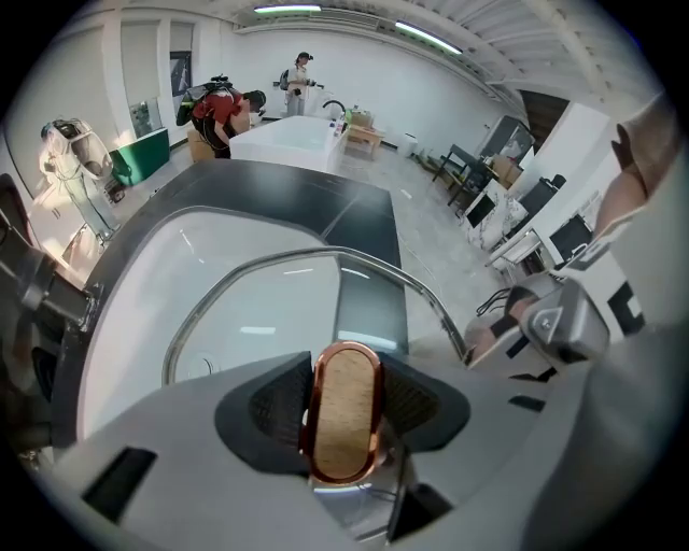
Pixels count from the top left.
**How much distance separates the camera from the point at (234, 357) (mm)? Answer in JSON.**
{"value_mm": 228}

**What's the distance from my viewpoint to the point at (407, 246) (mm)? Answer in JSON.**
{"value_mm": 1492}

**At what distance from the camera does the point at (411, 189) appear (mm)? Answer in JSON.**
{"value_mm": 2164}

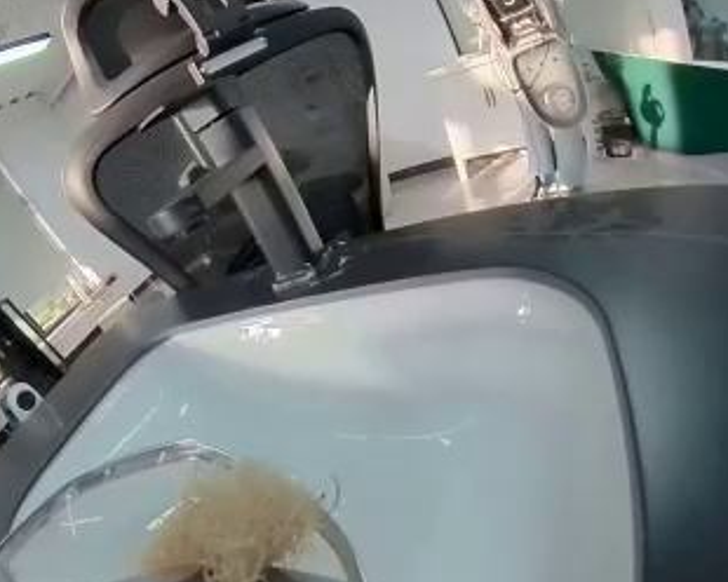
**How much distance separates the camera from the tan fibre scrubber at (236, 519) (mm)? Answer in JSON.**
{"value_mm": 75}

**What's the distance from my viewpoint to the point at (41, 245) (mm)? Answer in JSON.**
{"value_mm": 2974}

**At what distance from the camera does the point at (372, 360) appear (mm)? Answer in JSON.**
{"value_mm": 286}

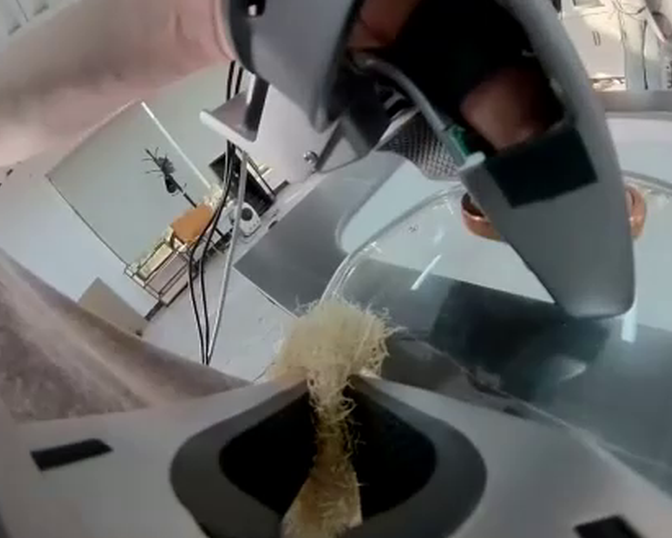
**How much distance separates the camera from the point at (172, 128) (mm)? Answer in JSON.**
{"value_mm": 2886}

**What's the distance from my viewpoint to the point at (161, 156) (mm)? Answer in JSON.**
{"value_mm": 2892}

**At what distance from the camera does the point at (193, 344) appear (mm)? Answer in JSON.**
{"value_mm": 2228}

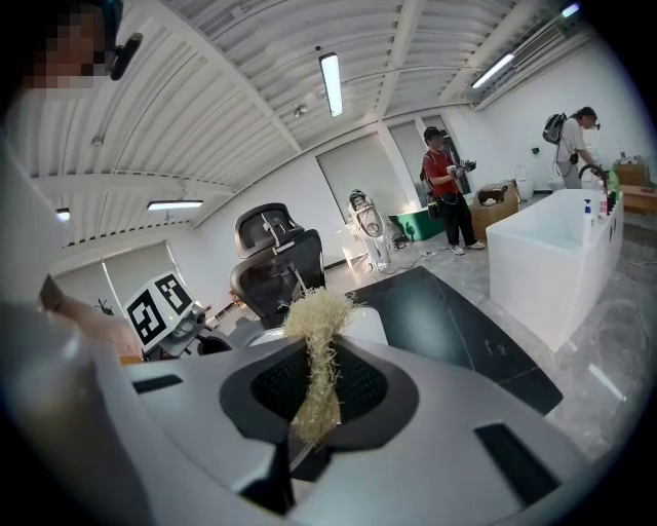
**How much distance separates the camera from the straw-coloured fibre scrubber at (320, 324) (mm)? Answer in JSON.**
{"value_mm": 90}

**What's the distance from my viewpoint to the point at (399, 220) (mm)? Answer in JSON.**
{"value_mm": 2887}

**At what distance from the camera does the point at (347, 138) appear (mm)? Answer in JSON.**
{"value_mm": 2985}

